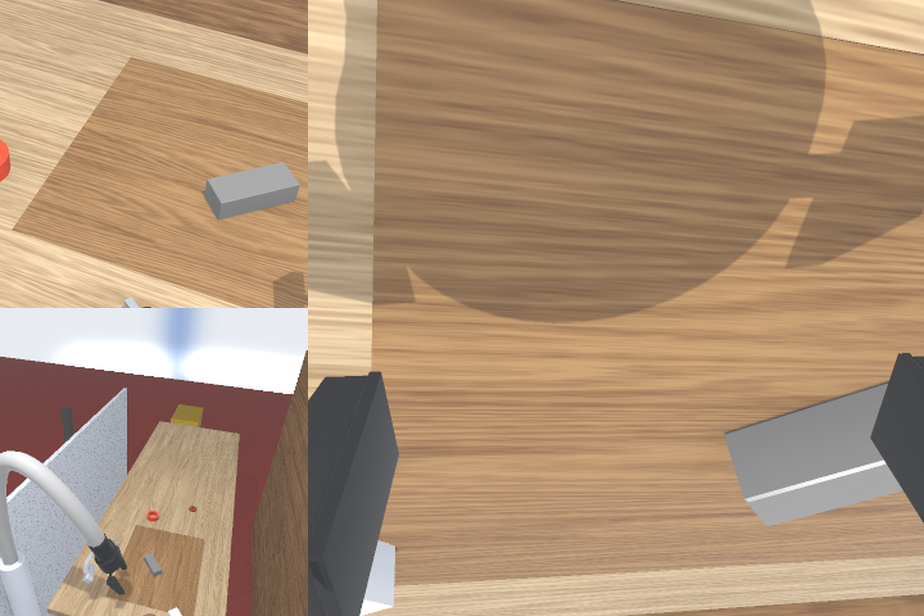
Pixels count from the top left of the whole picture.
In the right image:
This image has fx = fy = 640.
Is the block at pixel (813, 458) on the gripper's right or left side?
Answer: right
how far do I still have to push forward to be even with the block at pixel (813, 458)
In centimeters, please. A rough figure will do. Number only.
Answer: 6
